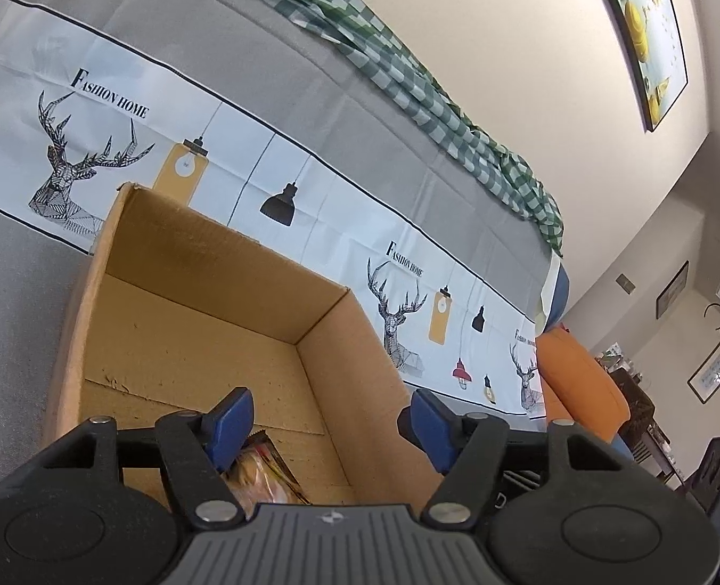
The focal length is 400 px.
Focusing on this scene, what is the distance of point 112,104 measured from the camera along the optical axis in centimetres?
41.0

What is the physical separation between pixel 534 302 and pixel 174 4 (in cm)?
125.7

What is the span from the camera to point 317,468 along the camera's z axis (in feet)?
1.158

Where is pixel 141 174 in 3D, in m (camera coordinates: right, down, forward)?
(-0.298, -0.165, 0.470)

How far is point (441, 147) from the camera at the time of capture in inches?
30.20

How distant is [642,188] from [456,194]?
1.393m

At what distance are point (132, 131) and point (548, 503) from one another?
571 millimetres

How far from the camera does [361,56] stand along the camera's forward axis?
1.881 ft

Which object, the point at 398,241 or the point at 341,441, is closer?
the point at 341,441

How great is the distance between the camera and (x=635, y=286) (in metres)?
2.556

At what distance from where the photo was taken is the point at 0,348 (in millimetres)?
209

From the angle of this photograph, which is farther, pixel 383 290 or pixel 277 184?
pixel 383 290

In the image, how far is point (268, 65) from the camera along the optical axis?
513 mm

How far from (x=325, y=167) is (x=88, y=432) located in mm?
607

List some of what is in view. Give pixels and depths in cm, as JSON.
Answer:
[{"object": "open cardboard box", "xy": [324, 365], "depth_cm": 44.6}]

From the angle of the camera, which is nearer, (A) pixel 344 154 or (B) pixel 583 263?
(A) pixel 344 154

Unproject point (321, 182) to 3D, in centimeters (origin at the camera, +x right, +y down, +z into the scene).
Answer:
(-6.2, -18.2, 63.7)

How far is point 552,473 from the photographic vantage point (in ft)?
0.219
